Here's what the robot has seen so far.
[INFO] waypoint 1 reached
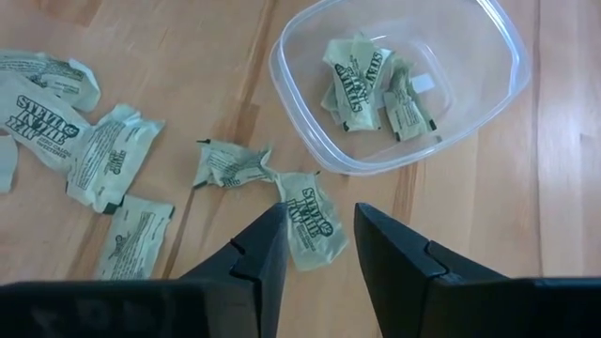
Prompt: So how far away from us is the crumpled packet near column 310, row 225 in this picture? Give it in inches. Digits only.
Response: 6.7

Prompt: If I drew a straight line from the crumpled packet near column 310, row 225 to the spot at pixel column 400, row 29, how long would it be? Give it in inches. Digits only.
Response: 6.2

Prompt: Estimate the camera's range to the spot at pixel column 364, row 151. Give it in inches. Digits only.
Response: 7.6

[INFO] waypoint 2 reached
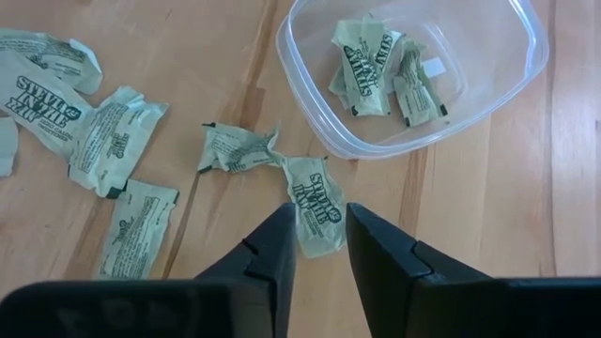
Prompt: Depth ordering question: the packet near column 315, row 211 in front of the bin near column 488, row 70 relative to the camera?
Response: yes

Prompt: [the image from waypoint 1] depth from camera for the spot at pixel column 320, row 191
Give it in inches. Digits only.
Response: 7.0

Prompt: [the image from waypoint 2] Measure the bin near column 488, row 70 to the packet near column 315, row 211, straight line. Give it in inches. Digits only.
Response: 6.4

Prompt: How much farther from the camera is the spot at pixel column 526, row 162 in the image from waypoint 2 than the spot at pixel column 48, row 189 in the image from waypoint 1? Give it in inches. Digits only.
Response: 2.0

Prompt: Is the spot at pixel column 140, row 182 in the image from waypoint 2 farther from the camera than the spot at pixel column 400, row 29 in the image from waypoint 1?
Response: no

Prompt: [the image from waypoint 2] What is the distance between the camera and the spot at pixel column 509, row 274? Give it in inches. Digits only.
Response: 7.4

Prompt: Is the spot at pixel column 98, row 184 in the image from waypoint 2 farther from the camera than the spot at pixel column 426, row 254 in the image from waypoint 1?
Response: yes

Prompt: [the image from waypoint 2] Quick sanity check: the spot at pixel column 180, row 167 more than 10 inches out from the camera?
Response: no

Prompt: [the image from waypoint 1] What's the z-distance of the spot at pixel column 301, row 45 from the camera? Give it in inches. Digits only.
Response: 8.0

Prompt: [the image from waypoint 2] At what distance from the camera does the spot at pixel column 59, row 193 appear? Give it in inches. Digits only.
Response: 5.9

